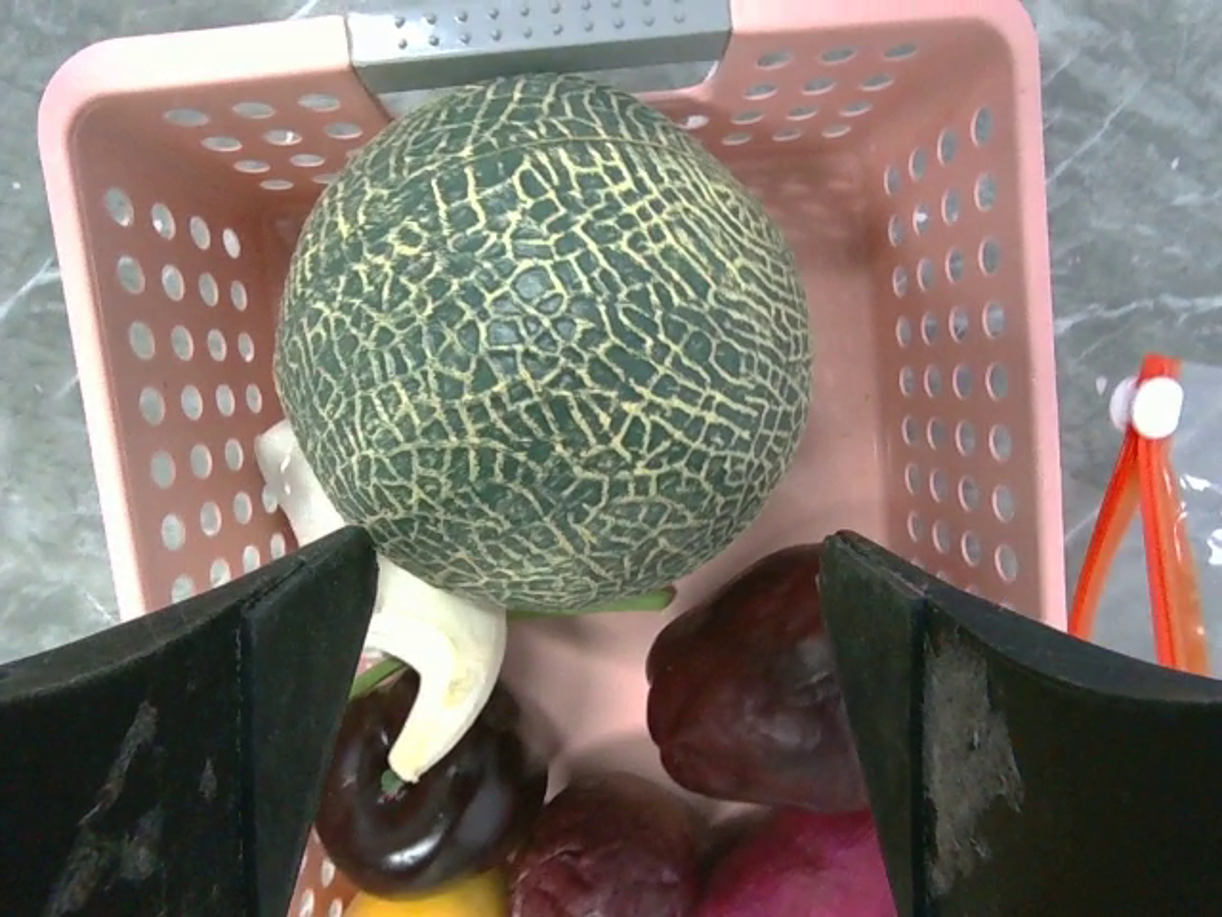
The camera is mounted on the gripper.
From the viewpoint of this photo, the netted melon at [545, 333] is 4.7 in away.
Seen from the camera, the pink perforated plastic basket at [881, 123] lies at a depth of 8.3 in.
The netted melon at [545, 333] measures 4.0 in across.
